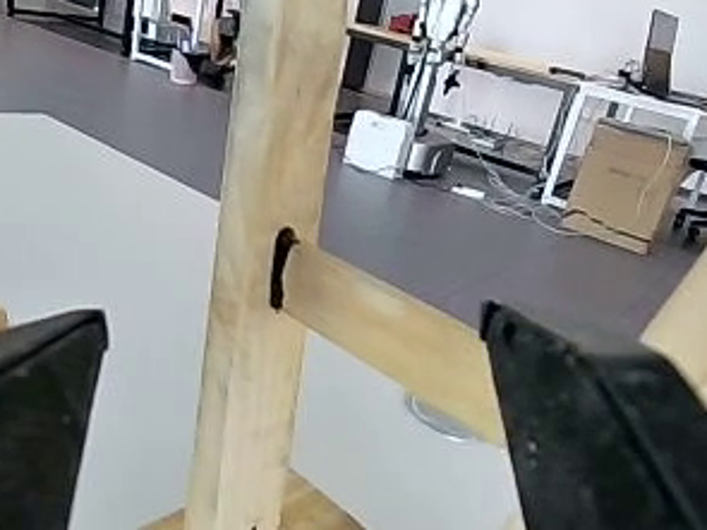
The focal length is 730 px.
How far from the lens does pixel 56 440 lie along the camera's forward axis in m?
0.084

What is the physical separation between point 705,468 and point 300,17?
160mm

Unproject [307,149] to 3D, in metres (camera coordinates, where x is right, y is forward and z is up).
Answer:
(-0.013, 0.211, 0.034)

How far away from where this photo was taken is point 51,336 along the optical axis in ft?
0.279

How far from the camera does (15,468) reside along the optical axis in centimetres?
7.3

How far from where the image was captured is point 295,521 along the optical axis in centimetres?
28.7

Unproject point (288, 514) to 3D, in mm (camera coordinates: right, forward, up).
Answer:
(-26, 288, -98)

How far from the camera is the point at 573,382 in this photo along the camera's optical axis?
3.02 inches

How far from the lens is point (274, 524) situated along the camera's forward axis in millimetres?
268

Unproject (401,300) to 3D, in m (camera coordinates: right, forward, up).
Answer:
(0.013, 0.199, -0.010)

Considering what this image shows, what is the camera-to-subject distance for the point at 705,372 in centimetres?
15.1

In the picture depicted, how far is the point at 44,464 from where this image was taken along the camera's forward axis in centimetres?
8.1

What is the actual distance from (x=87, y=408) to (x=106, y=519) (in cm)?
22.2

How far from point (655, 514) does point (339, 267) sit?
0.150 metres

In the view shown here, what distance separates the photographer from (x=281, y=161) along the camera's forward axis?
0.678ft

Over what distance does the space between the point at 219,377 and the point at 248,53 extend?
0.100 m
